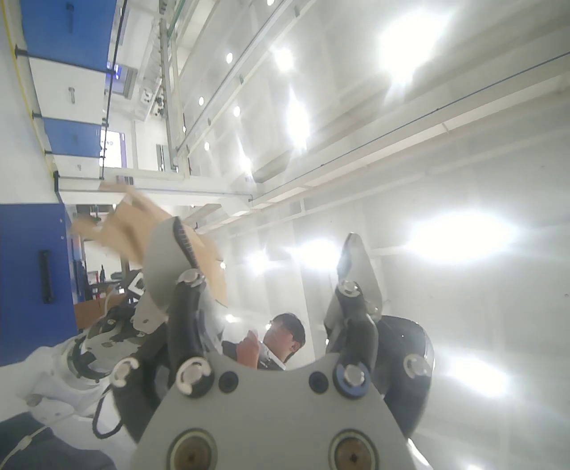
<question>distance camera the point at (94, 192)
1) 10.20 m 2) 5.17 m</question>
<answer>2</answer>
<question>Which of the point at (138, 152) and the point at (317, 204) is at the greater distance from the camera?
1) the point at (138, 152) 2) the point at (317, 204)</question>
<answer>1</answer>
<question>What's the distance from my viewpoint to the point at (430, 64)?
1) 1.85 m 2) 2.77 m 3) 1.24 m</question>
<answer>2</answer>
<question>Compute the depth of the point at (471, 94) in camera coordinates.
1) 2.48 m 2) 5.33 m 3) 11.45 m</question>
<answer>1</answer>
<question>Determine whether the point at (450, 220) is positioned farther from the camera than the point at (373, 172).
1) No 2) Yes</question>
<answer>1</answer>
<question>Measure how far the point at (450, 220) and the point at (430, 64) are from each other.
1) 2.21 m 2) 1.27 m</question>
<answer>1</answer>
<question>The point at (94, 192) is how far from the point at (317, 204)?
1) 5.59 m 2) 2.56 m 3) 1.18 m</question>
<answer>1</answer>
